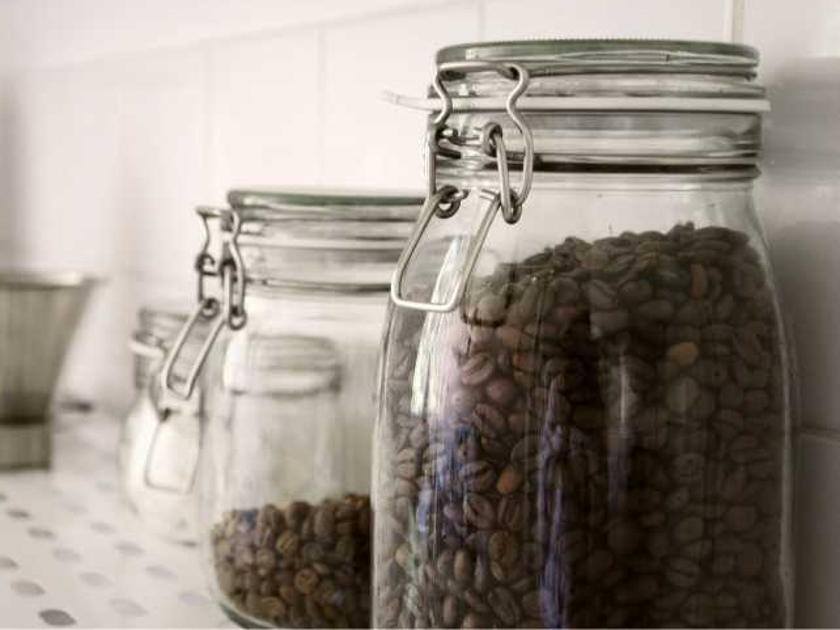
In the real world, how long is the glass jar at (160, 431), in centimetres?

10.6 centimetres

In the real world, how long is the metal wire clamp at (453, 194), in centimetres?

8.4 centimetres

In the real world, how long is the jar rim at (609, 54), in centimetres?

10.3 centimetres

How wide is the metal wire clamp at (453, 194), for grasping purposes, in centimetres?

3.4 centimetres

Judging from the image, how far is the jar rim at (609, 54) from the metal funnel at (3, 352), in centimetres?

50.3 centimetres

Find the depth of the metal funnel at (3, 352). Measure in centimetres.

106.2 centimetres

